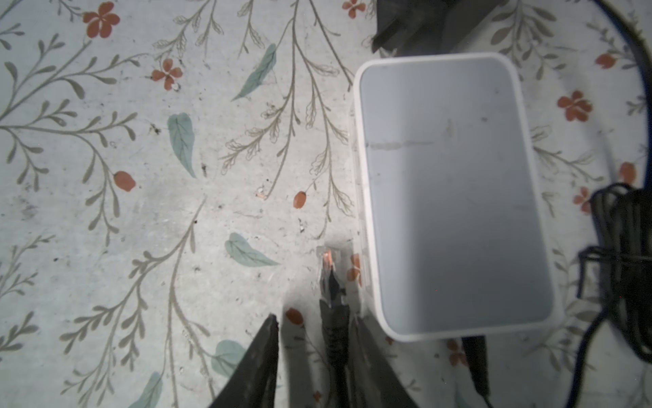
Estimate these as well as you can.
Work out how much the end effector should move sideways and vertically to point at the white switch.
A: 0.056 m right, then 0.049 m down B: 0.056 m right, then 0.049 m up C: 0.056 m left, then 0.049 m up D: 0.056 m left, then 0.049 m down
Answer:
B
What's the forward offset of the white switch from the fingertips along the tool axis?
Answer:
0.018 m
